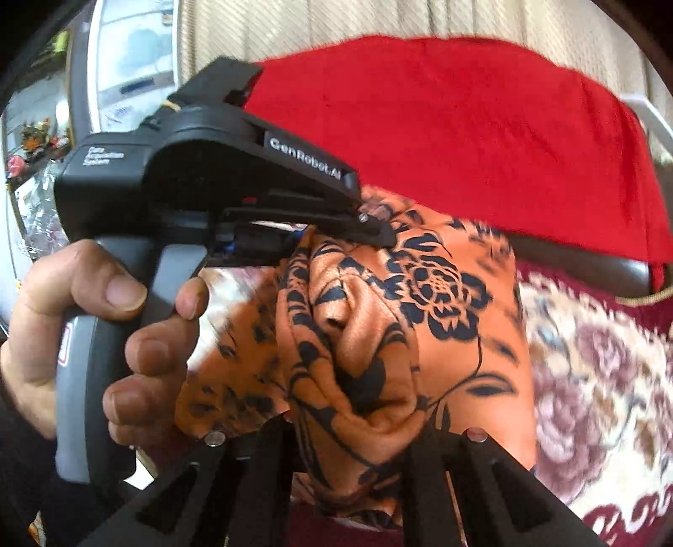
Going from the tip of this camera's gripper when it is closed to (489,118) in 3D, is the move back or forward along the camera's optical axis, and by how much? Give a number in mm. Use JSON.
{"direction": "forward", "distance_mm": 223}

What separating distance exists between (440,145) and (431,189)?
0.10 m

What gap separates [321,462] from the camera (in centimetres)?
6.6

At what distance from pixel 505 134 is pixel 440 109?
138 millimetres

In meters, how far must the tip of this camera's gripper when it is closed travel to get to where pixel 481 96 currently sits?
0.56

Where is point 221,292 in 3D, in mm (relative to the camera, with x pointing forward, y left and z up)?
(282, 140, 2)

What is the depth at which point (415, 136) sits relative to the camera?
420 mm

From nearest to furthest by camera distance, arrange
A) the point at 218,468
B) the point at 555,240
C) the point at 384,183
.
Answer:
1. the point at 218,468
2. the point at 555,240
3. the point at 384,183

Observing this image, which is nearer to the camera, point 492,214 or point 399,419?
point 399,419

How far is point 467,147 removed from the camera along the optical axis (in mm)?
382

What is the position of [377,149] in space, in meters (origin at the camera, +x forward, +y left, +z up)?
(0.456, -0.074, 0.286)

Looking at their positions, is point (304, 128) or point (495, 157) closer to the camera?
point (495, 157)

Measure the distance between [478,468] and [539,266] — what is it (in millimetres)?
438

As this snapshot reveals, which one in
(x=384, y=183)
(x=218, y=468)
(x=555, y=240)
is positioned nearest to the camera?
(x=218, y=468)

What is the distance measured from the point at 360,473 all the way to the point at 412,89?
2.001 feet

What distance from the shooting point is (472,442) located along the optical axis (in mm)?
65

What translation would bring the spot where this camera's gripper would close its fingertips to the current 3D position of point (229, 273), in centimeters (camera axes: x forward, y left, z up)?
(17.5, 14.1, 6.2)

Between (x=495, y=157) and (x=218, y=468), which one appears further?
(x=495, y=157)

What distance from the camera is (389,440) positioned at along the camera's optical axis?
66 millimetres

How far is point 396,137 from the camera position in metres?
0.44

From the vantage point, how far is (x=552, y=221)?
33.0 centimetres

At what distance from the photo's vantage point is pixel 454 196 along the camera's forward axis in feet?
1.33

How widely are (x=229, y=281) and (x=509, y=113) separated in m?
0.57

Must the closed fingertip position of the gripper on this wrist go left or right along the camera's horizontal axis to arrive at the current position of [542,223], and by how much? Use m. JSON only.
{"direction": "right", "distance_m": 0.352}

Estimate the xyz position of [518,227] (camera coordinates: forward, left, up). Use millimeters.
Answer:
(362, -308, 114)

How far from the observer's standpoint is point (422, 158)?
1.378ft

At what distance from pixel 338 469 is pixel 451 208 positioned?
44.5cm
